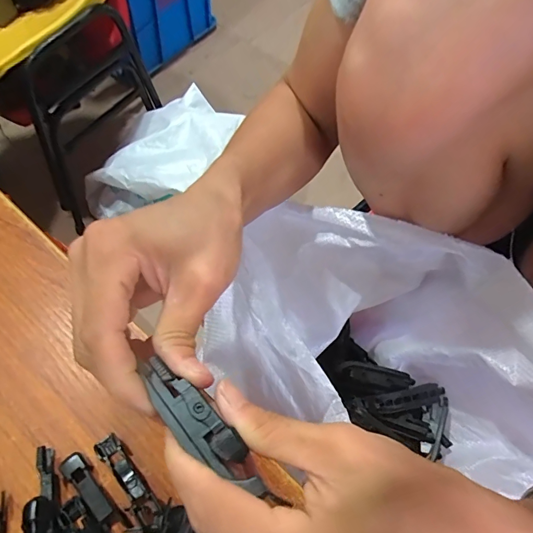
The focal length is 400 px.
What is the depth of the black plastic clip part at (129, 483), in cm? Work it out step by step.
Opposite edges: (103, 439), (156, 532)
Real size: about 6.1 cm
Size in pixels = sqrt((156 - 103)^2 + (532 - 439)^2) = 107 px
Distance = focal length * real size / size in pixels = 400 * 6.1 / 107 = 22.8 cm
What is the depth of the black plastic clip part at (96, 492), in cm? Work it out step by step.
Opposite edges: (74, 453), (127, 527)
Real size: about 5.1 cm
Size in pixels = sqrt((127 - 74)^2 + (527 - 453)^2) = 91 px
Distance = focal length * real size / size in pixels = 400 * 5.1 / 91 = 22.4 cm
